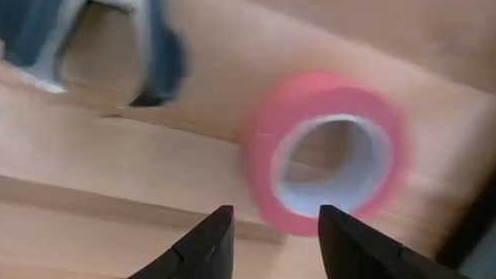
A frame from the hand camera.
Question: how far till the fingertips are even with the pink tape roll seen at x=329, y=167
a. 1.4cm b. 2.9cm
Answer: b

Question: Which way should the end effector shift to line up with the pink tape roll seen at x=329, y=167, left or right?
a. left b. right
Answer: b

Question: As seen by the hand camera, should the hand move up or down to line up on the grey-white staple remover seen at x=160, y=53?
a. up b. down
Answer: a

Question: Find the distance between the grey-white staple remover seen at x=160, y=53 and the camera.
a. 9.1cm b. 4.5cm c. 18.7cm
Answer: a

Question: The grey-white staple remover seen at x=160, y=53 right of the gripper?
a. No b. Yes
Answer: a

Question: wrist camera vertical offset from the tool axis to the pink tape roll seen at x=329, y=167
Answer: 0.7cm up

